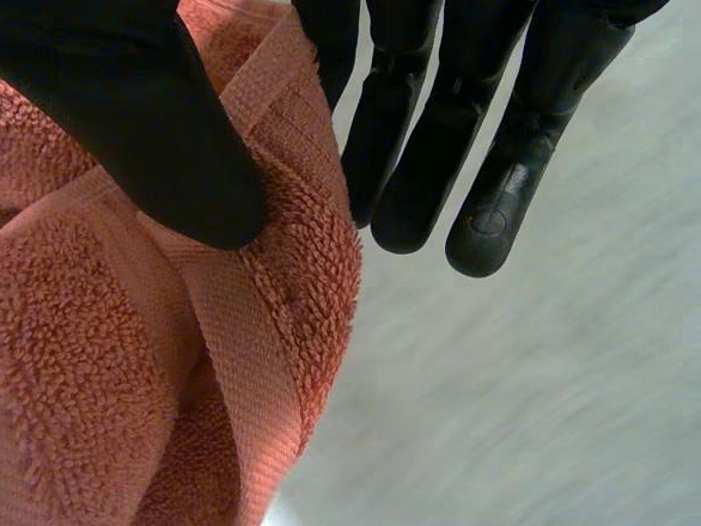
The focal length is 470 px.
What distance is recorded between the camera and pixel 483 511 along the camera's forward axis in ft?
1.664

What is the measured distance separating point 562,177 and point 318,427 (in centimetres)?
38.4

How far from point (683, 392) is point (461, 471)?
23.4cm

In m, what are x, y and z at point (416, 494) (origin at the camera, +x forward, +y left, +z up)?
(0.522, -0.073, -0.256)

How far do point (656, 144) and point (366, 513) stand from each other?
0.498 meters

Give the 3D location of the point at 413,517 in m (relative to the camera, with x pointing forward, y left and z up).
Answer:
(0.522, -0.070, -0.282)

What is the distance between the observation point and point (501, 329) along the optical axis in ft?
1.661

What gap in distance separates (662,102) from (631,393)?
29.4cm

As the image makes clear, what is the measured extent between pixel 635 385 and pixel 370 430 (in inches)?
10.95

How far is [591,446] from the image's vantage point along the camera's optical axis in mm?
487

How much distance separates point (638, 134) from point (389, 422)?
1.305 feet

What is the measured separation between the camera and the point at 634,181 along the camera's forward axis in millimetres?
482

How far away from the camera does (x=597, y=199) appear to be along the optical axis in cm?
48.9

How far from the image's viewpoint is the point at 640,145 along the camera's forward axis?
0.481m

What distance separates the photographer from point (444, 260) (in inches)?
20.42

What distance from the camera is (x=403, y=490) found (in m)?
0.524

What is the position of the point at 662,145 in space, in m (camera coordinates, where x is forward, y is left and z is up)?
(0.477, -0.311, 0.118)

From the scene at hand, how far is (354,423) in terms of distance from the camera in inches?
21.12
